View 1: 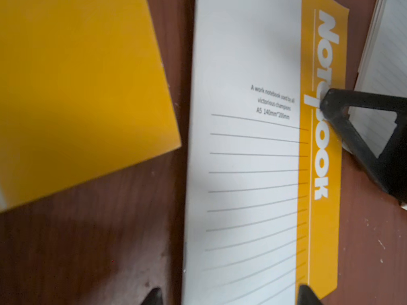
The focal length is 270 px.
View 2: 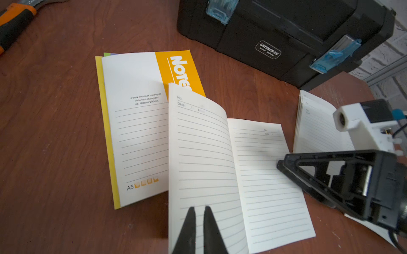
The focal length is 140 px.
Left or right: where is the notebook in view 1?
right

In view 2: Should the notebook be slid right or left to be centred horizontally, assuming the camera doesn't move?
right

